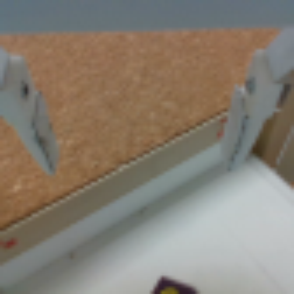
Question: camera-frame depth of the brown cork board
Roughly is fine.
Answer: Maybe 30 cm.

